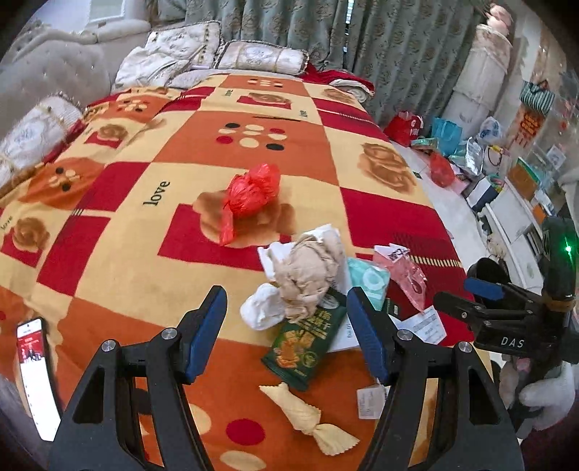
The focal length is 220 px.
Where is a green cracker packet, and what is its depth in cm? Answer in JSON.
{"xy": [294, 355], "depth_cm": 17.3}
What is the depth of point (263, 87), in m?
0.693
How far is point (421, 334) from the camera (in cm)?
18.6
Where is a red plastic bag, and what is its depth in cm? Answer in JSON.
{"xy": [250, 190], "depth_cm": 25.8}
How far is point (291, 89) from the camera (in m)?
0.725
